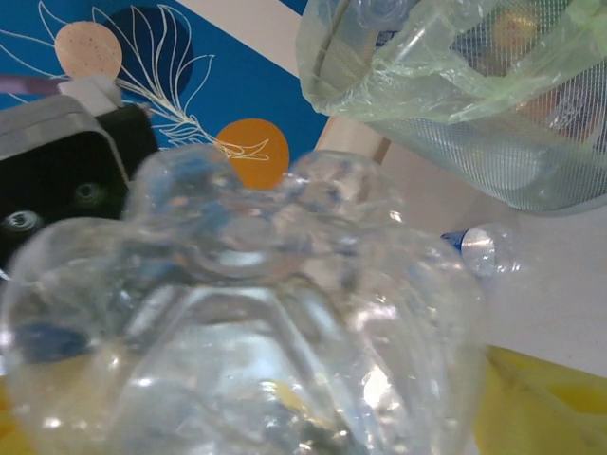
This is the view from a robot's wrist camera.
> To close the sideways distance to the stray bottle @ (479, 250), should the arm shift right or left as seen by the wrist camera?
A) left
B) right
B) right
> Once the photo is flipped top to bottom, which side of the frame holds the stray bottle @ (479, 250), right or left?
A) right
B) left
A) right
